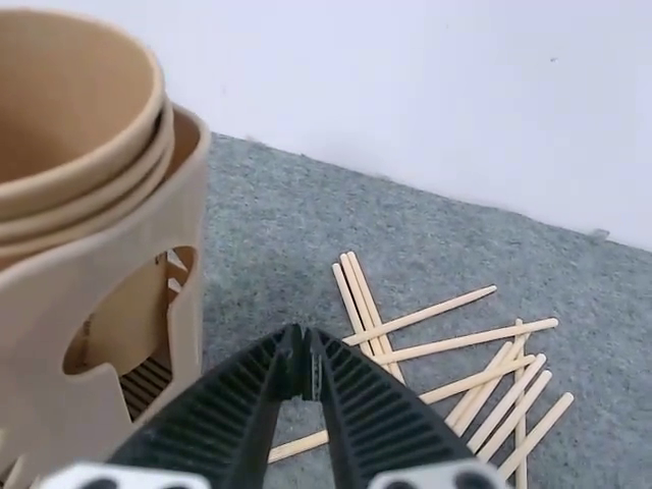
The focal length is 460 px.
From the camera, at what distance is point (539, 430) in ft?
0.869

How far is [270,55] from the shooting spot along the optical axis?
0.377 meters

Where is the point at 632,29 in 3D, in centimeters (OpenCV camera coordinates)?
(21.0, -14.5, 31.2)

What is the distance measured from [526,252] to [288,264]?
197 mm

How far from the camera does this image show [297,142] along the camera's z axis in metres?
0.426

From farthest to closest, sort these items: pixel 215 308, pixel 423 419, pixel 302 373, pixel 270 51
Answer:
pixel 270 51, pixel 215 308, pixel 302 373, pixel 423 419

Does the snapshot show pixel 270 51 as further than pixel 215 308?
Yes

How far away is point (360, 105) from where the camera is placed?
1.283 feet

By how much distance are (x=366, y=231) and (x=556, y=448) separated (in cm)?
19.3

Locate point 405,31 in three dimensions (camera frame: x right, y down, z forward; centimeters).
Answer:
(6.1, -15.7, 34.5)

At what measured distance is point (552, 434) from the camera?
0.880 feet

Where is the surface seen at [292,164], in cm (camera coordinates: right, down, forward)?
(-2.8, -7.1, 42.1)

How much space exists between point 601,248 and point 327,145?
253 millimetres

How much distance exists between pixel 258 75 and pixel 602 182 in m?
0.305

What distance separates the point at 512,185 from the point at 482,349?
0.176m

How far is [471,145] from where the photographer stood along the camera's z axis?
0.396 m

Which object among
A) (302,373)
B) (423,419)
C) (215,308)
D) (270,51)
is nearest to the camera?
(423,419)

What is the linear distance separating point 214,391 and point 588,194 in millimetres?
403

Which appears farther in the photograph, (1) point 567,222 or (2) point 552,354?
(1) point 567,222

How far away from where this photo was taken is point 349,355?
11.8cm

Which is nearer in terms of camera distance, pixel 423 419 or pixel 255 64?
pixel 423 419

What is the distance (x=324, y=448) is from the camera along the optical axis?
0.798 feet

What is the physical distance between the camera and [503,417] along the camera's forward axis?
271 millimetres
